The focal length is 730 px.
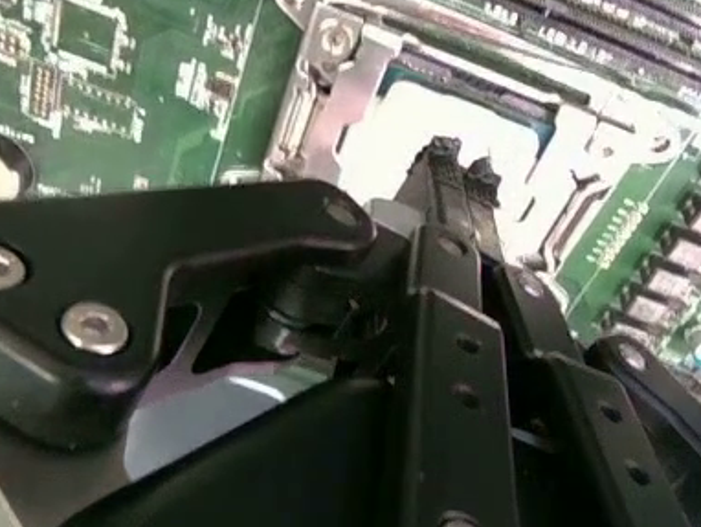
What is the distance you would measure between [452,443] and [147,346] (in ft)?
0.105

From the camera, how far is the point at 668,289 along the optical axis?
0.625 feet

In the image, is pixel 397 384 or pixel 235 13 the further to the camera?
pixel 235 13

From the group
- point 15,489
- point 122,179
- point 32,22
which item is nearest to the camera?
point 15,489

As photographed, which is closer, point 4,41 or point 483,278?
point 483,278

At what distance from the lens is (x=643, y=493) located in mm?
78

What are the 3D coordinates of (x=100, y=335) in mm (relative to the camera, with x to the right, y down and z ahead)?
(-24, 7, 73)

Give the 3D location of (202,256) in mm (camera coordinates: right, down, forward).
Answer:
(-18, -1, 90)

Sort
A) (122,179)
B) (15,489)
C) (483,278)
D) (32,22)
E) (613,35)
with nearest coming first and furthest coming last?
(15,489)
(483,278)
(613,35)
(32,22)
(122,179)

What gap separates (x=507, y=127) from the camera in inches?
6.68

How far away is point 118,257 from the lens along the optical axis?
0.083m

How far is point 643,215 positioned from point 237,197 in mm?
123

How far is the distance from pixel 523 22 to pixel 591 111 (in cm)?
2.7

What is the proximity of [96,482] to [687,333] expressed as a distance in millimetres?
181

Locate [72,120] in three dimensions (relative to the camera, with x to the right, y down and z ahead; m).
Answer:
(-0.074, -0.038, 0.195)

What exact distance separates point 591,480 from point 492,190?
0.084m

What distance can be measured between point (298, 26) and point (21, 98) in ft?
0.259

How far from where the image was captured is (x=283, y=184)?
11.1 cm

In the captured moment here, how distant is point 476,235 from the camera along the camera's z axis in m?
0.134

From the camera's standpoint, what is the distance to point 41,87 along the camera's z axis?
0.191 m

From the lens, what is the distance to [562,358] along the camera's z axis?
10.1cm

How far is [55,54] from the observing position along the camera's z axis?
0.185 m

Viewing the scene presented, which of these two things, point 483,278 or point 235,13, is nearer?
point 483,278
